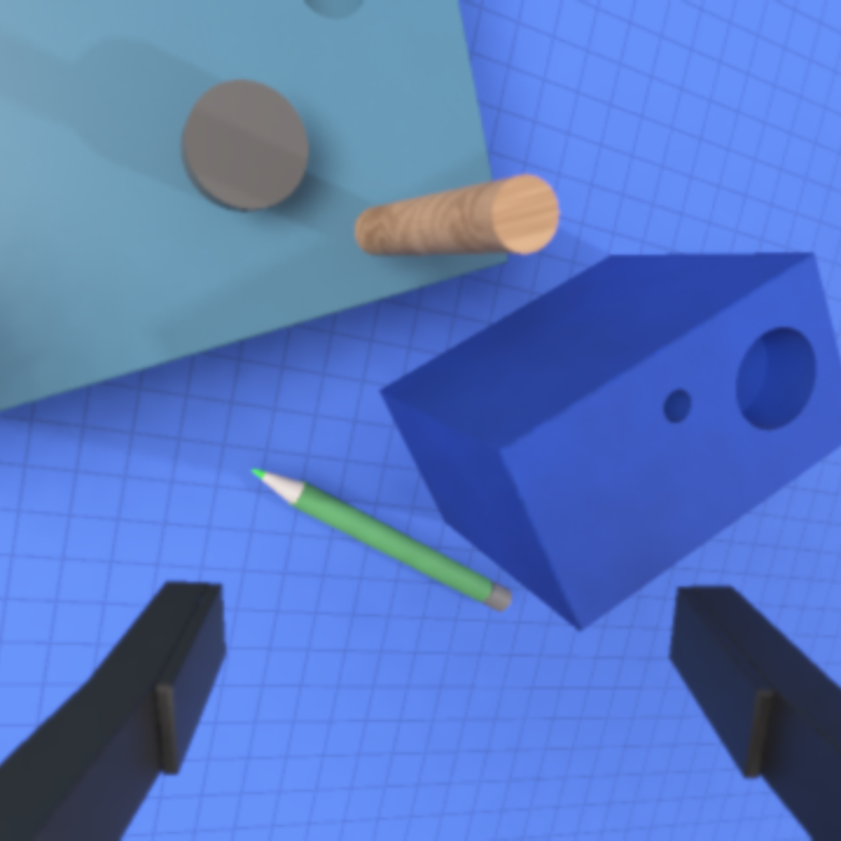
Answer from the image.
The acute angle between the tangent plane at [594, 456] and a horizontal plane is 0°.
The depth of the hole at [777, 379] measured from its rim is 0.6 inches.
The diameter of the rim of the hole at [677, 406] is 0.3 inches.
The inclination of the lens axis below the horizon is 65°.
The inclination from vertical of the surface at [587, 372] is 0°.
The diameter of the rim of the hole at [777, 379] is 1.0 inches.
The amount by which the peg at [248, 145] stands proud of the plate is 0.4 inches.
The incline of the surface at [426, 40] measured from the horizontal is 0°.
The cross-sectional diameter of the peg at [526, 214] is 0.4 inches.
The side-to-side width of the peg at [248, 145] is 1.0 inches.
